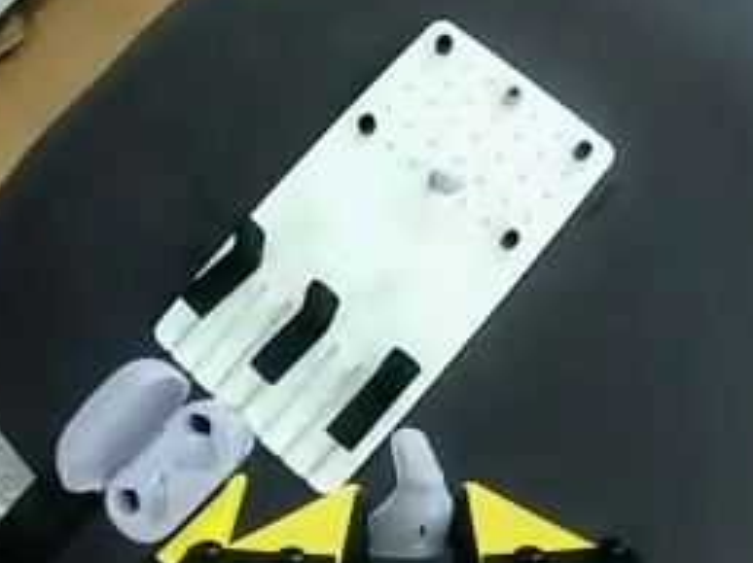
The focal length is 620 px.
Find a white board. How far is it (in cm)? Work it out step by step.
Position in the image: (445, 182)
Edge pixels: (294, 170), (476, 329)
Apparent size = √((476 − 294)² + (329 − 170)²) = 242 px
True size ≈ 15.7 cm
Distance from the camera = focal length × true size ÷ apparent size = 620 × 15.7 ÷ 242 = 40.2 cm
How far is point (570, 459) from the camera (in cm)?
37.6
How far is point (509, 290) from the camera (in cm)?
38.8
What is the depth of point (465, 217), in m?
0.393
